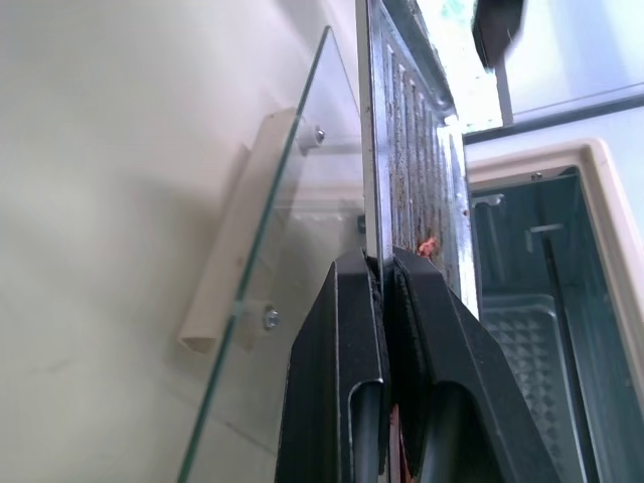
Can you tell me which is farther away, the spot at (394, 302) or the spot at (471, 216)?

the spot at (471, 216)

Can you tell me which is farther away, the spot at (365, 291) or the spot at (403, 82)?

the spot at (403, 82)

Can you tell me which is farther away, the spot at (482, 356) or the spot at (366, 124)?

the spot at (366, 124)

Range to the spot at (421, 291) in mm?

71 millimetres

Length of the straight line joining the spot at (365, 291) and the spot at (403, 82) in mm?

119 millimetres

